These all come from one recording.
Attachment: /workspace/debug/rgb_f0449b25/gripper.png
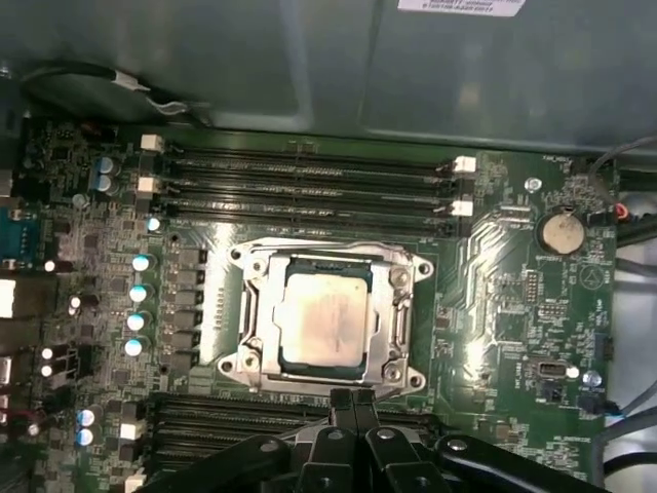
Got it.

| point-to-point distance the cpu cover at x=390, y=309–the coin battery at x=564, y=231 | 93 mm |
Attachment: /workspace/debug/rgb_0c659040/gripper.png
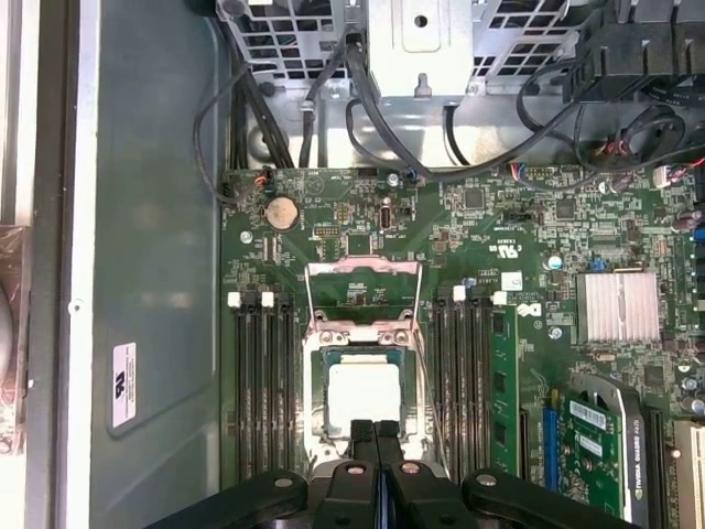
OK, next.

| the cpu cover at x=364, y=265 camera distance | 276 mm |
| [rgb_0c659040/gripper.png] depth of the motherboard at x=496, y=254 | 277 mm |
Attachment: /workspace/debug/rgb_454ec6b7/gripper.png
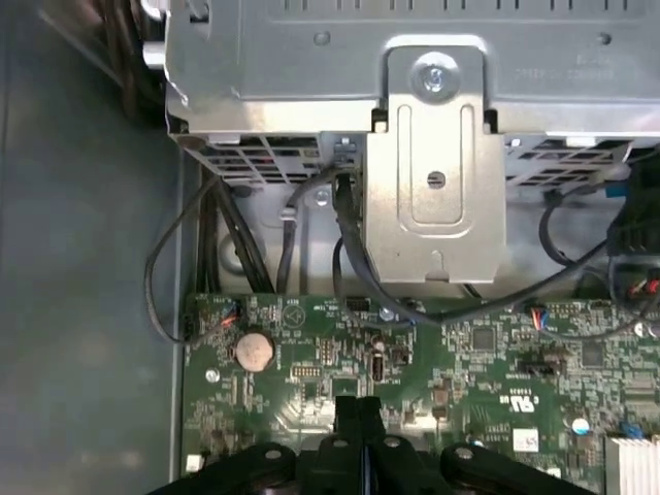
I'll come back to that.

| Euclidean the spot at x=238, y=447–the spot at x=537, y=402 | 161 mm |
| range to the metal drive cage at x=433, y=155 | 142 mm |
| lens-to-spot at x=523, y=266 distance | 233 mm |
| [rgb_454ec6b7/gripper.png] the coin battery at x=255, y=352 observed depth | 216 mm |
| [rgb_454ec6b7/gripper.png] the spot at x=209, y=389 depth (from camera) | 222 mm |
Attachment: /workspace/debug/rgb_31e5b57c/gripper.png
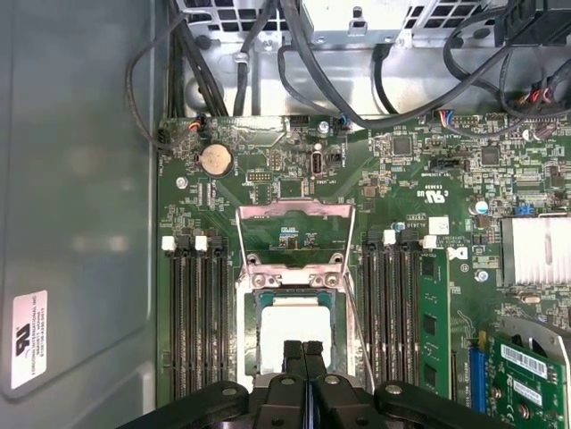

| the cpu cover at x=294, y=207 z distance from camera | 227 mm |
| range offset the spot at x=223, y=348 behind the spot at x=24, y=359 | 107 mm |
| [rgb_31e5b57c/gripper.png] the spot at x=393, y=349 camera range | 224 mm |
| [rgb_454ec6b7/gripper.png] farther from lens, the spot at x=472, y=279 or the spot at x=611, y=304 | the spot at x=611, y=304 |
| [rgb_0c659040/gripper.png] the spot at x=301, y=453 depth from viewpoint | 272 mm |
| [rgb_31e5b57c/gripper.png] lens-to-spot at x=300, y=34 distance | 168 mm |
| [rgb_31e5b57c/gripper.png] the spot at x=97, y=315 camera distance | 165 mm |
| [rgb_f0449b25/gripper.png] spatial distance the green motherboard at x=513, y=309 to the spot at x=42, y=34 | 224 mm |
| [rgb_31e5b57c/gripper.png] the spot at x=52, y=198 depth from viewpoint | 133 mm |
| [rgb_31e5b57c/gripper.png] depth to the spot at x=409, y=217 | 231 mm |
